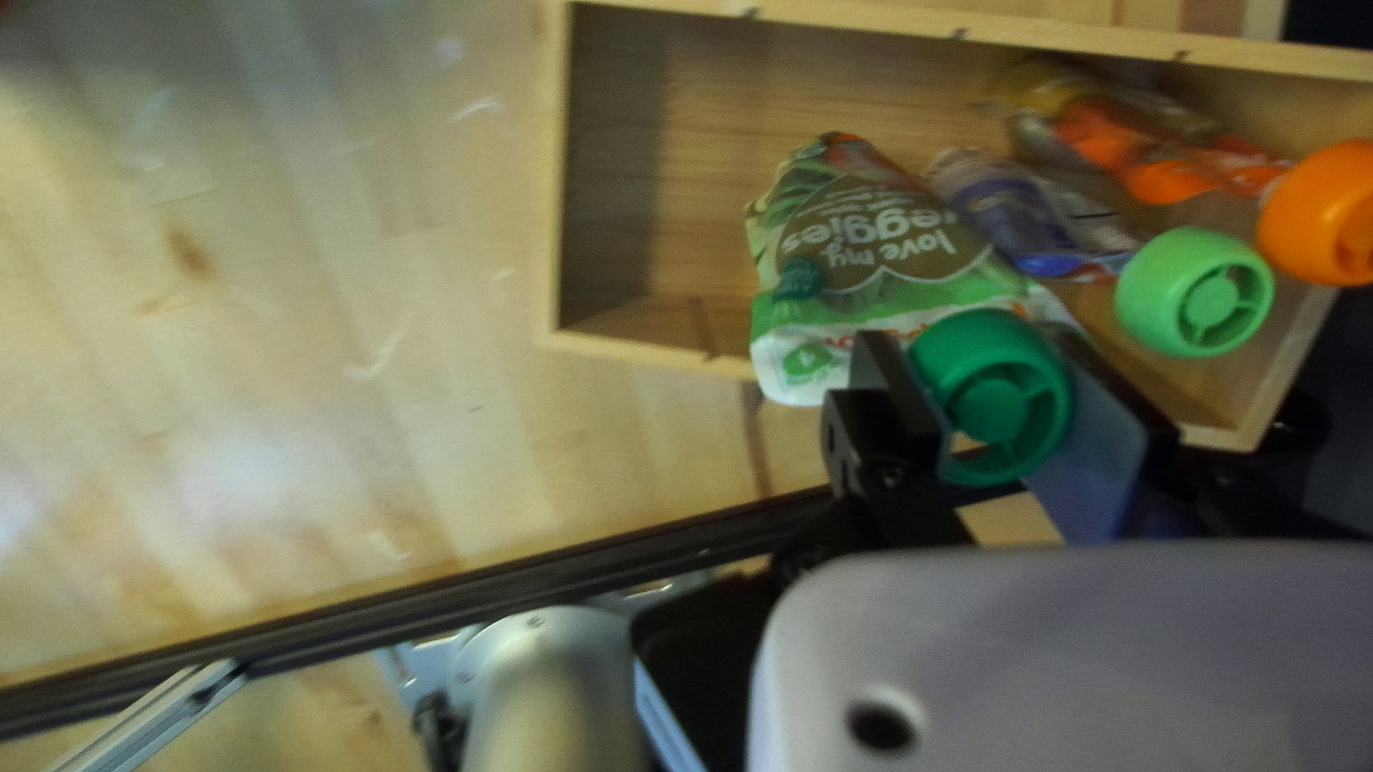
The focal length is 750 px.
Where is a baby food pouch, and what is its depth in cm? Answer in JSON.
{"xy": [874, 264], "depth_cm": 19.1}
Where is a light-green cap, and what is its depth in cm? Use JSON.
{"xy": [1194, 292], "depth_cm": 18.5}
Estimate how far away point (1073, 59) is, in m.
0.278
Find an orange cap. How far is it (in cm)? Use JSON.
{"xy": [1322, 216], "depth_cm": 18.2}
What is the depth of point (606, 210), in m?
0.311
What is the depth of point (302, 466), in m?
0.364
